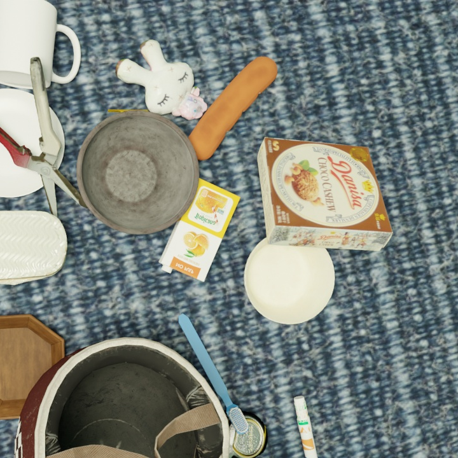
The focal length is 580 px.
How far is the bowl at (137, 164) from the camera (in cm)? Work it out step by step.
Endpoints: (137, 110), (137, 233)
Actual span ≈ 15.1 cm
Apparent span = 233 - 110 = 123 px
Distance from the camera = focal length · actual span / apparent span = 580 · 15.1 / 123 = 71.2 cm
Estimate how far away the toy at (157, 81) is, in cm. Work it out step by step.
Endpoints: (140, 46), (203, 114)
Actual span ≈ 11.8 cm
Apparent span = √((203 - 140)² + (114 - 46)²) = 93 px
Distance from the camera = focal length · actual span / apparent span = 580 · 11.8 / 93 = 73.6 cm
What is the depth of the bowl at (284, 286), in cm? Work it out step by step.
Endpoints: (244, 281), (335, 281)
Actual span ≈ 11.6 cm
Apparent span = 335 - 244 = 91 px
Distance from the camera = focal length · actual span / apparent span = 580 · 11.6 / 91 = 73.9 cm
